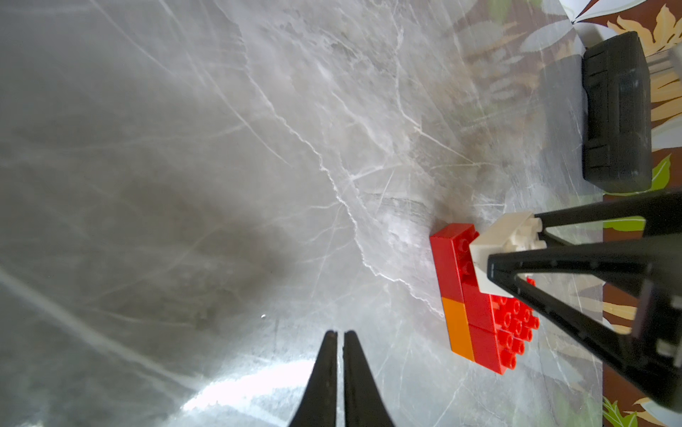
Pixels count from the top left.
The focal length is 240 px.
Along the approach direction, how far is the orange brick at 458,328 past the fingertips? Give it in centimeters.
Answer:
Close to 6.8 cm.
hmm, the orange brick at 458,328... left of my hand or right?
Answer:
I'd say right.
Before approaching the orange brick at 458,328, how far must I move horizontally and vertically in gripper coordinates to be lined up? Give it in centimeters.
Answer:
Shift 9.5 cm right and 7.5 cm down.
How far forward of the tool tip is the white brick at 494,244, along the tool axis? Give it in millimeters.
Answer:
The white brick at 494,244: 62 mm.
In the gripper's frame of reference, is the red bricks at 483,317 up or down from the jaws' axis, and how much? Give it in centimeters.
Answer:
Go 5.3 cm down.
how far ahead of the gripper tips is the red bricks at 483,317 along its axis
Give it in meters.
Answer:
I'd say 0.059 m.
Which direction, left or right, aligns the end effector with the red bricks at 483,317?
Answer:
Looks like right.
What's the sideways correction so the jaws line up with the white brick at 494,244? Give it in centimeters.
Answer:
Best guess: 9.6 cm right.
